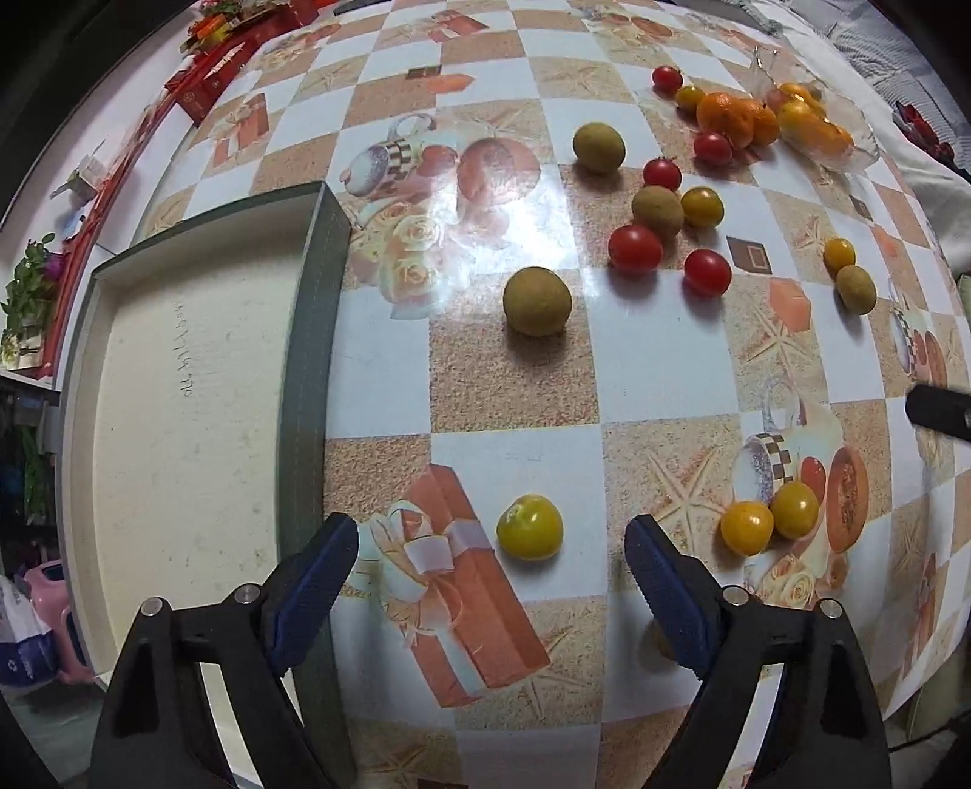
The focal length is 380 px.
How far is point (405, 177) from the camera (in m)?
0.16
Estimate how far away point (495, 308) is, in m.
0.15
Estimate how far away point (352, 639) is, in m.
0.13
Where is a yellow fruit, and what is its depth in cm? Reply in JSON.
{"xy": [746, 521], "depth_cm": 11.1}
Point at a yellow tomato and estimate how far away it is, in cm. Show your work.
Position in the image: (531, 527)
Opposite edges: (509, 552), (555, 506)
Size in the image = sqrt((555 - 509)**2 + (552 - 506)**2) = 65 px
Actual size ~ 2.2 cm
Depth = focal length * actual size / size in the image = 380 * 2.2 / 65 = 12.9 cm
